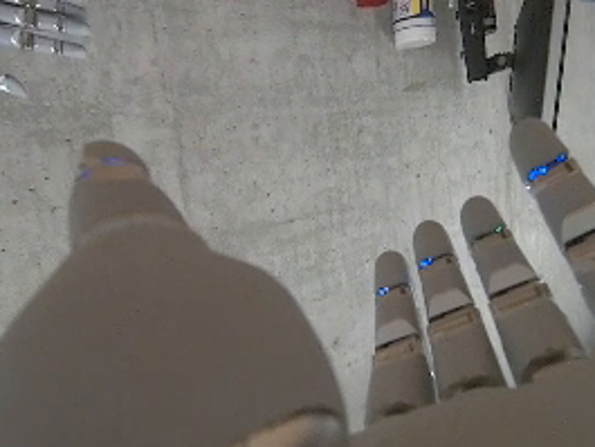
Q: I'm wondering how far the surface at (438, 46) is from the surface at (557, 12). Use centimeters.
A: 65.1 cm
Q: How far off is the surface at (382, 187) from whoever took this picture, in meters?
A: 1.310 m
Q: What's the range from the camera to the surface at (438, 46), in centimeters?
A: 142.2 cm
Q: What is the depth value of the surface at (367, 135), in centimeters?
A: 127.0 cm
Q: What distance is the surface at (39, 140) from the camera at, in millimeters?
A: 840 mm
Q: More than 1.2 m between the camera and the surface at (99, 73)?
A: no
